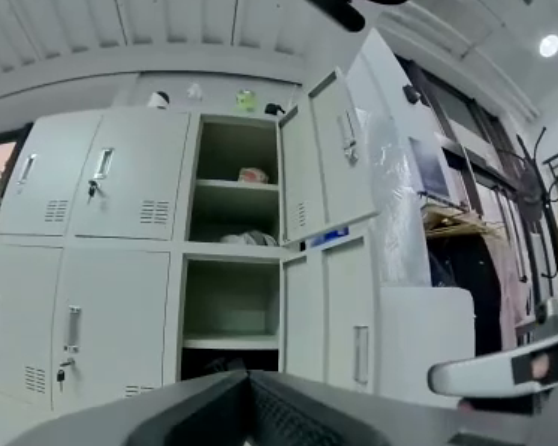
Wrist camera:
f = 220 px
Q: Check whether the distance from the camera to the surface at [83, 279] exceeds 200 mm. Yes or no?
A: Yes.
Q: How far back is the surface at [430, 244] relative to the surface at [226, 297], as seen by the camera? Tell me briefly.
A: About 284 mm.
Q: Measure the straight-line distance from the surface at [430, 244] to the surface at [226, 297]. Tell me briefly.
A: Close to 1080 mm.
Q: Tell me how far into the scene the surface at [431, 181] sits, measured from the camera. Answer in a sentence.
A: Its depth is about 1565 mm.
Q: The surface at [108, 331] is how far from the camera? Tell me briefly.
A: Roughly 371 mm from the viewpoint.
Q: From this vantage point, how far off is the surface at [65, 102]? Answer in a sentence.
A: Its depth is about 1171 mm.
